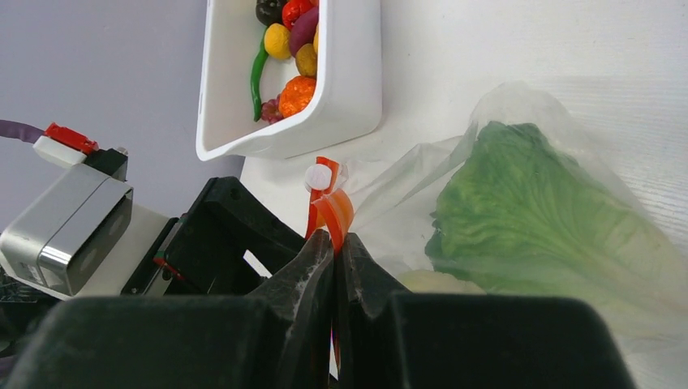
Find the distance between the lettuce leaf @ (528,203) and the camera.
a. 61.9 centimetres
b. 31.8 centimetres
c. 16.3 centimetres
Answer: b. 31.8 centimetres
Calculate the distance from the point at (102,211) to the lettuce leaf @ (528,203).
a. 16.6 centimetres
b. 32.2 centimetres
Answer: b. 32.2 centimetres
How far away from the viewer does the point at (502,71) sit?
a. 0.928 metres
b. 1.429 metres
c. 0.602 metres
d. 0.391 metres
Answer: d. 0.391 metres
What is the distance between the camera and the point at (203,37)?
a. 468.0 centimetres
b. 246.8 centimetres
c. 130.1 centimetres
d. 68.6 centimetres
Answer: d. 68.6 centimetres
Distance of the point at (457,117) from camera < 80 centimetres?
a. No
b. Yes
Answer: b. Yes
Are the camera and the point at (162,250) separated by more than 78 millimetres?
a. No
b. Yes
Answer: b. Yes
